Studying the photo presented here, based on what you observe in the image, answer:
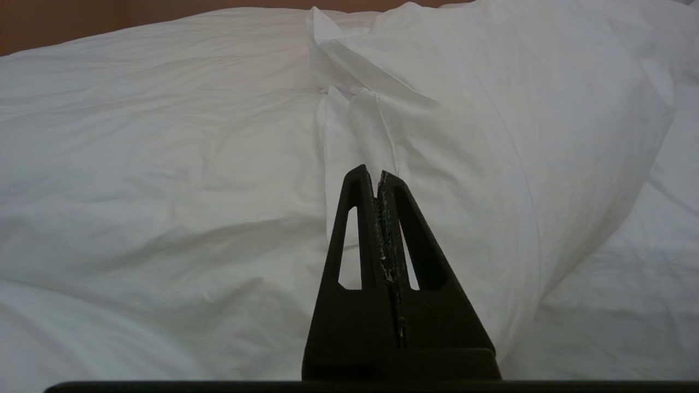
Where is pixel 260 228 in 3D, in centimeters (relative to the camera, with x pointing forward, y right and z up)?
(34.2, -8.8, -2.7)

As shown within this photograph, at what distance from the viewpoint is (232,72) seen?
0.639m

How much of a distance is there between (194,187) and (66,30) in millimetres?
2188

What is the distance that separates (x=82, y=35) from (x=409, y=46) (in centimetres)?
233.5

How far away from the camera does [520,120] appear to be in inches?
12.71

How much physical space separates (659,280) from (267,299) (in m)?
0.390

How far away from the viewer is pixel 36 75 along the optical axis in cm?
65.4

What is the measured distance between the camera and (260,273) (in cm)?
33.9

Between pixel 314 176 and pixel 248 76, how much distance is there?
1.132 feet

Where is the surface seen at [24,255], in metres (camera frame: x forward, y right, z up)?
(0.366, -0.340, -0.056)

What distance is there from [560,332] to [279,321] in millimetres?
291

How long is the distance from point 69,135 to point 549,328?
58.9 cm

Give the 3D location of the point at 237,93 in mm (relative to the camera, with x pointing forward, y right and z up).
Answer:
(537, -173, 163)

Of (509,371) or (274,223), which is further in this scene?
(509,371)

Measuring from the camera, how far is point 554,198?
0.307 meters

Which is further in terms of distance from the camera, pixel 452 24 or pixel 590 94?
pixel 452 24

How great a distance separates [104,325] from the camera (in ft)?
1.221

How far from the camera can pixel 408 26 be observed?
1.344ft

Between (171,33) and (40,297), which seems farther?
(171,33)

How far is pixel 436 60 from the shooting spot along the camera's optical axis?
1.182ft

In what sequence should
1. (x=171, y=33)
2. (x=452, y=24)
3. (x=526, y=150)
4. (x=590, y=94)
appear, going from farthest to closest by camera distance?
(x=171, y=33)
(x=452, y=24)
(x=590, y=94)
(x=526, y=150)

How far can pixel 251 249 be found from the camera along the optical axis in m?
0.344

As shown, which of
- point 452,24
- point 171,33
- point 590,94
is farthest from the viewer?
point 171,33
